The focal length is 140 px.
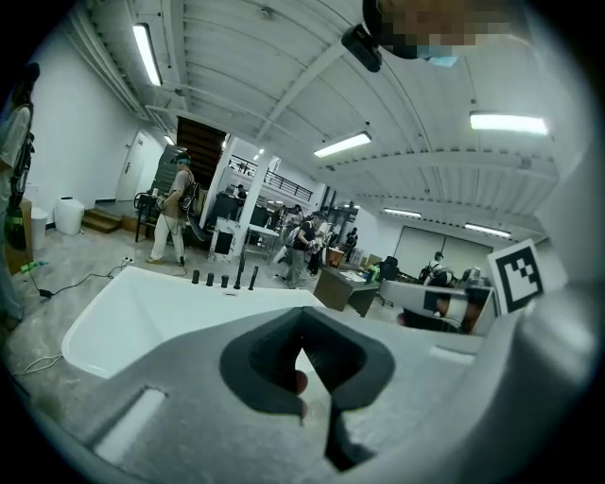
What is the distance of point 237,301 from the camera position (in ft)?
3.072

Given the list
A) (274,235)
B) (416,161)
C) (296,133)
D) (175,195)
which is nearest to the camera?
(175,195)

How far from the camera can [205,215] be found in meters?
2.770

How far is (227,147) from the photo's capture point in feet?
8.835

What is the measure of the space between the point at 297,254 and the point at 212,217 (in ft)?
7.008

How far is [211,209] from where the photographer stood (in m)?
3.022

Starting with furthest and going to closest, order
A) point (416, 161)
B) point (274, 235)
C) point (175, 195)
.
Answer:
point (274, 235) > point (416, 161) > point (175, 195)

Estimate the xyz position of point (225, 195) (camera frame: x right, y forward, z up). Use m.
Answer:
(-1.755, 2.900, 1.057)

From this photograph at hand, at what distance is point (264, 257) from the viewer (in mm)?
3697

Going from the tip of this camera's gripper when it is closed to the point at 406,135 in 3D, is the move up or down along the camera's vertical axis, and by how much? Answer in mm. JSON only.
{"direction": "up", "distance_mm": 1564}

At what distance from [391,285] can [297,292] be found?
3.945 feet

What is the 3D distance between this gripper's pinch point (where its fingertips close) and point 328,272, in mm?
1570

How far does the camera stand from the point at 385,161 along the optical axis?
224.6cm

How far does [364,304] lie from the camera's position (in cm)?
211.9

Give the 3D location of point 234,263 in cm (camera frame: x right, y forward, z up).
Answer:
(-137.6, 268.9, -42.4)

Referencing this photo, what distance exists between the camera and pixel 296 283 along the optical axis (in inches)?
106.17

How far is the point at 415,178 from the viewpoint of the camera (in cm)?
237.4

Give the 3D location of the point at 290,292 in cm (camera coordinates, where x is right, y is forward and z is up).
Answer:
(-11.6, 123.0, -45.0)

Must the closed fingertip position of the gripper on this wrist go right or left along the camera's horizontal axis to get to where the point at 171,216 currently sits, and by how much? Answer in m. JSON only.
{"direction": "left", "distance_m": 1.832}

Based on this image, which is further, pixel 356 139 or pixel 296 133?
pixel 296 133

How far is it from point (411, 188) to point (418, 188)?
0.541 feet

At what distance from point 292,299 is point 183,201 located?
1.897m

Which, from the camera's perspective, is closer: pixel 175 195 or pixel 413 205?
pixel 175 195

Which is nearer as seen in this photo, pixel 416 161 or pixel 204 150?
pixel 416 161

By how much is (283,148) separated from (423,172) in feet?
10.032

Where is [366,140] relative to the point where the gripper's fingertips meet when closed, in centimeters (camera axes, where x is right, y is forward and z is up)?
(83.5, 149.2, 142.8)

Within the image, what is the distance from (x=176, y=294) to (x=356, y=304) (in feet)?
7.766
